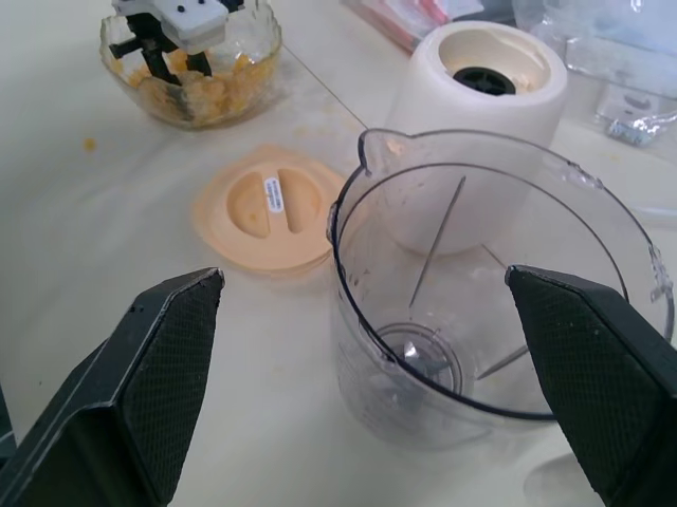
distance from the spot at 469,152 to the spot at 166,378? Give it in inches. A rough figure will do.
7 inches
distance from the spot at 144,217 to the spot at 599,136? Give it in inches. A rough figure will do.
19 inches
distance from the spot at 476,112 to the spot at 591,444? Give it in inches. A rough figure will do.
9 inches
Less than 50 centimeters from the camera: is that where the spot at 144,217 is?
yes
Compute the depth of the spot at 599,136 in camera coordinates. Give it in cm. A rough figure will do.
47 centimeters
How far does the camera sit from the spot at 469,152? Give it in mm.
199 millimeters
